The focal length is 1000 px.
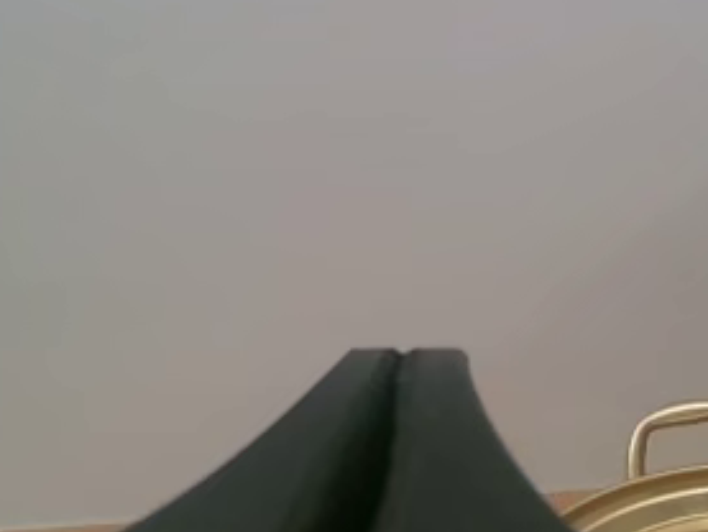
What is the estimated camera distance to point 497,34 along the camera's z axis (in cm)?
44.6

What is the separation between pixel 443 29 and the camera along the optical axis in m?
0.448

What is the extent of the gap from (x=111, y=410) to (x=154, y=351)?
0.041 meters

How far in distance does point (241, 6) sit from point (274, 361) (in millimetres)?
176

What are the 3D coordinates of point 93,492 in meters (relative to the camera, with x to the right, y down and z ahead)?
(-0.132, 0.115, 0.557)

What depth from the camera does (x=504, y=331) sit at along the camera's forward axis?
1.618ft

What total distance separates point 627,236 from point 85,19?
273mm

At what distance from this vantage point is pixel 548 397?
1.645 ft

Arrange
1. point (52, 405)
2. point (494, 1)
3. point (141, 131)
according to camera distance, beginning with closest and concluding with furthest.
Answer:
point (494, 1) < point (141, 131) < point (52, 405)

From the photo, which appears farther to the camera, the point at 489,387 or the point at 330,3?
the point at 489,387

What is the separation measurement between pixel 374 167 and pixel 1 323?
8.06 inches

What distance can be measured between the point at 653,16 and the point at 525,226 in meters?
0.116

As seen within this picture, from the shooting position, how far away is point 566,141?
1.500 feet

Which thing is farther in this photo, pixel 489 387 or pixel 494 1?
pixel 489 387

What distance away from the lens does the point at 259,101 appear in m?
0.473

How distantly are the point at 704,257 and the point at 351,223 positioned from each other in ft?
0.561

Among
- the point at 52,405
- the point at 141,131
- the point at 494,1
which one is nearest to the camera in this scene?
the point at 494,1

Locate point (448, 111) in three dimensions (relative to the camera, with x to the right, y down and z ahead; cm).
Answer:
(4.4, -7.2, 46.1)

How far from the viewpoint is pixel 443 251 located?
48.5 cm

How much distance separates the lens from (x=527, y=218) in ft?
1.551

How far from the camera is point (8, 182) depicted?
0.506 meters

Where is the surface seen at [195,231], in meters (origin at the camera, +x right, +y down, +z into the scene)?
(-0.075, -0.018, 0.500)

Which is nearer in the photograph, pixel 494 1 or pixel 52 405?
pixel 494 1
